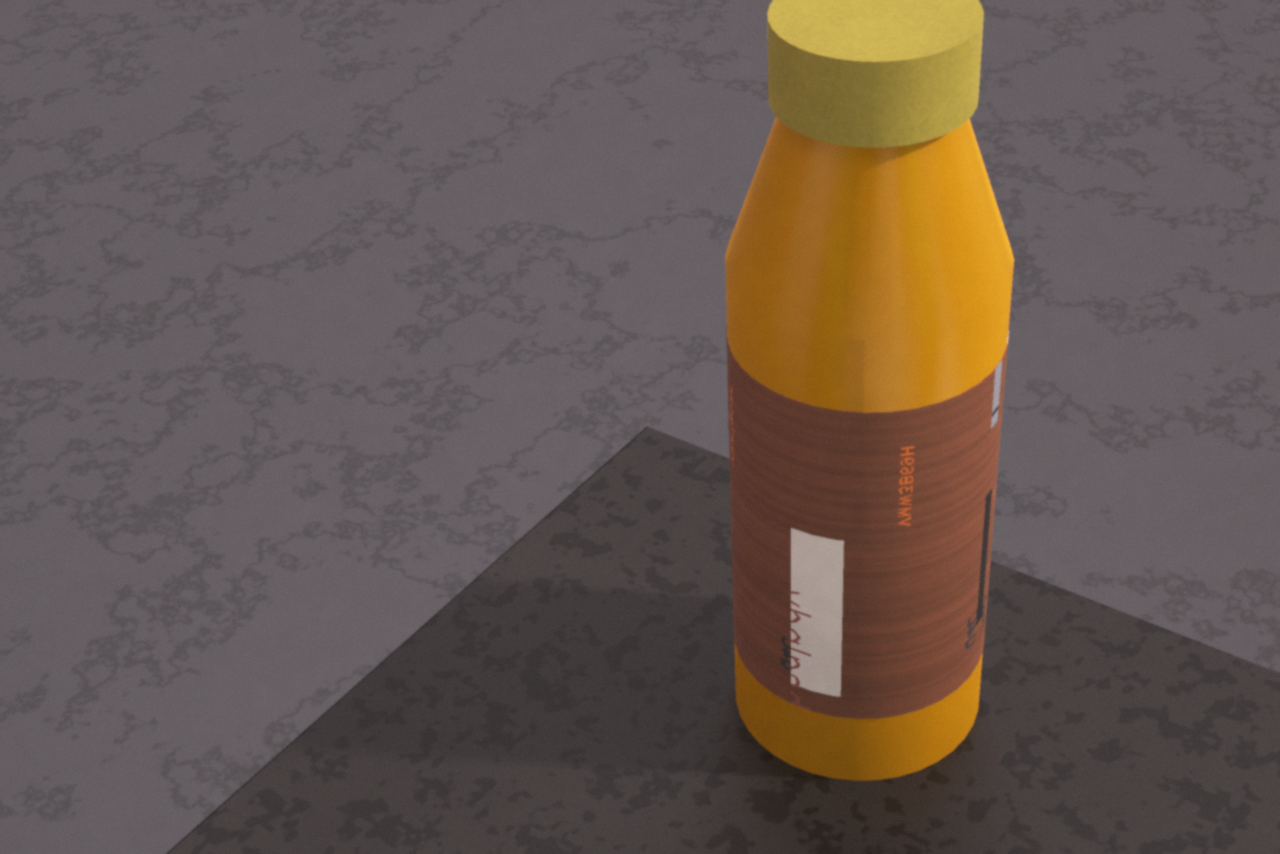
The range from the camera to pixel x=721, y=505 is 0.40 m.
The z-distance from the camera to pixel x=816, y=754 is 0.34 m.
The range from the camera to the bottle located at x=865, y=389 is 0.29 m.
The camera sees pixel x=835, y=500 at a depth of 0.30 m.
From the lens, pixel x=7, y=206 is about 2.26 m away.
In camera coordinates, pixel x=758, y=85 has a depth of 2.41 m.
